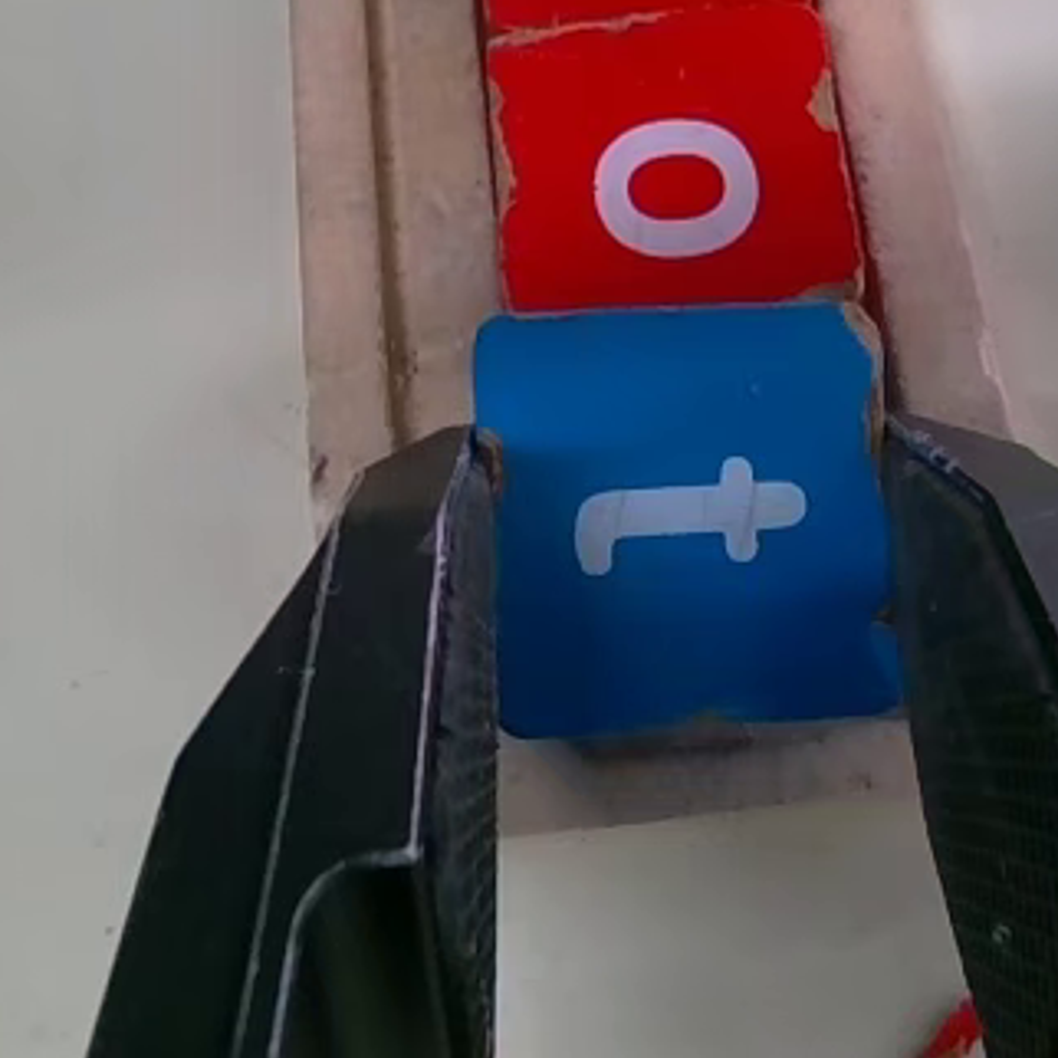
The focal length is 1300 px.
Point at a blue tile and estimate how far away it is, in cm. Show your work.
Position in the image: (694, 530)
Opposite edges: (670, 311), (698, 714)
Apparent span = √((698 − 670)² + (714 − 311)²) = 404 px
Real span ≈ 3.0 cm
Depth = focal length × real span ÷ apparent span = 1300 × 3.0 ÷ 404 = 9.7 cm
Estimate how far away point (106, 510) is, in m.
0.120
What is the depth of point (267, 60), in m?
0.133
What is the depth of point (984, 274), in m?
0.123
